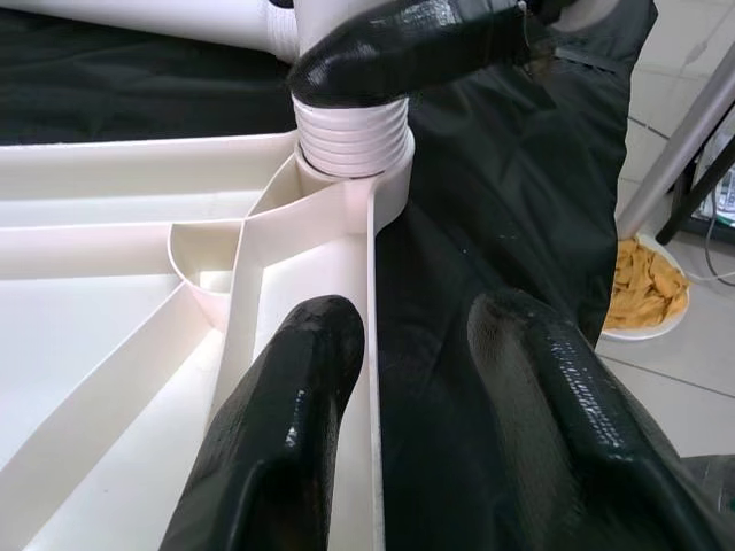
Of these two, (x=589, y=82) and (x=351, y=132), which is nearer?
(x=351, y=132)

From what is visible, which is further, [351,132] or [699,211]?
[699,211]

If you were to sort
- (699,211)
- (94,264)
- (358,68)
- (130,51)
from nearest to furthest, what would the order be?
(358,68)
(94,264)
(130,51)
(699,211)

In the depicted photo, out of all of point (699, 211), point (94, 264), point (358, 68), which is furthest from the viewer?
point (699, 211)

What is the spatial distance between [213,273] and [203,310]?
0.022m

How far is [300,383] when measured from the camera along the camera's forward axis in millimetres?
67

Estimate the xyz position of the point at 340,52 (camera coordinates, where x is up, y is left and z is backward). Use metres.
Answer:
(0.070, 0.011, -0.146)

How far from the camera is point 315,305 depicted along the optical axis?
9.1 centimetres

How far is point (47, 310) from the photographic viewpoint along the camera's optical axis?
0.637 feet

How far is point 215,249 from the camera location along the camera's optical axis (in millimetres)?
196

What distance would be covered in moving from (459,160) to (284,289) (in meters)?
0.136

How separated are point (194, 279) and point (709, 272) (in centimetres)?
104.9

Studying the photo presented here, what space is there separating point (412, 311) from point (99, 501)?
136 mm

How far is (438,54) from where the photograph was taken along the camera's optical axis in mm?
147

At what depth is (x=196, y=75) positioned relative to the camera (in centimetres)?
29.9

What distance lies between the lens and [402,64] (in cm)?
14.7

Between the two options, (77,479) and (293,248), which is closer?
(77,479)

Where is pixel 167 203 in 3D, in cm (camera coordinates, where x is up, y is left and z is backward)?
(3.5, 10.3, -23.0)

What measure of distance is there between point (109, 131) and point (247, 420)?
275 mm

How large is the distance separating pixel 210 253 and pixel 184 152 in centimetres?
5.4

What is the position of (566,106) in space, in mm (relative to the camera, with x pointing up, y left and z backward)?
(109, -125, -301)

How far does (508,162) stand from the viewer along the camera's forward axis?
0.883ft

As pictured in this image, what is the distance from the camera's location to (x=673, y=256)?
37.34 inches
